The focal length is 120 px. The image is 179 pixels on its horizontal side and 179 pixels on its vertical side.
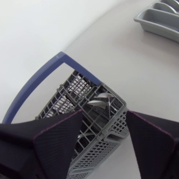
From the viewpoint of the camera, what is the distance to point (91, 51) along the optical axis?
475mm

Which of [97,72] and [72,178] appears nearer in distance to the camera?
[72,178]

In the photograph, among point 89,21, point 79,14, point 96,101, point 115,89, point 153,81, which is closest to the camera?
point 96,101

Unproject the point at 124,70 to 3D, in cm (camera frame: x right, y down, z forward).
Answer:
(10.3, -5.6, 34.3)

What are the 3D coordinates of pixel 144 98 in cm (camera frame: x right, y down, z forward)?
(13.2, 2.4, 27.2)

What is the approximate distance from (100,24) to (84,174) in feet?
2.042

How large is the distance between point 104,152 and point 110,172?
0.070 metres

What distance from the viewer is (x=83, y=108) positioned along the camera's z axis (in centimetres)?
20.4

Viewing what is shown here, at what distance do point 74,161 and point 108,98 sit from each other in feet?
0.364

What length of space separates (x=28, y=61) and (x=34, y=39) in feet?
0.368

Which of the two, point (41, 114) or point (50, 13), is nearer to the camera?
point (41, 114)

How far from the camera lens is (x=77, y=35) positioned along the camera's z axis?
610mm

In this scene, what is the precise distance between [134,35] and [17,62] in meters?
0.538

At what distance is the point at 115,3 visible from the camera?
59.9 cm

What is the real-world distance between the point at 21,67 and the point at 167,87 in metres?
0.612

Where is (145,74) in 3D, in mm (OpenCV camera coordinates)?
(150, -40, 300)

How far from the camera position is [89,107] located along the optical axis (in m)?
0.197

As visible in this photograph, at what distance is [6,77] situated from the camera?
1.685ft

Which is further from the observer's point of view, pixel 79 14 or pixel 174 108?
pixel 79 14

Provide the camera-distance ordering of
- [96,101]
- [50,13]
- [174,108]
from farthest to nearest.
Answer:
[50,13]
[174,108]
[96,101]

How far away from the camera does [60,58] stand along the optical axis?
149 mm

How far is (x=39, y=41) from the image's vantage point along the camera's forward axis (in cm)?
52.3

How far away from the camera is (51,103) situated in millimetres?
262
